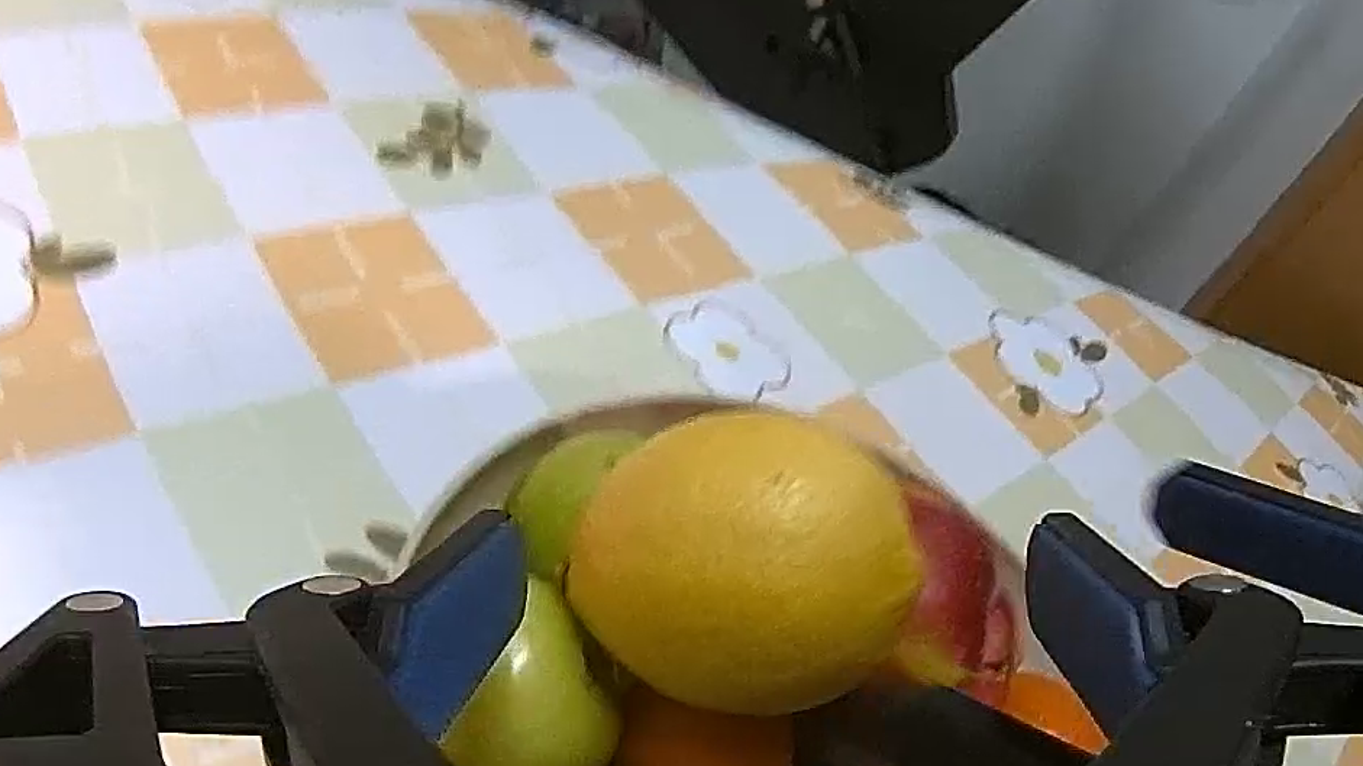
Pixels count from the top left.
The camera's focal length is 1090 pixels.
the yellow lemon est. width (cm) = 6
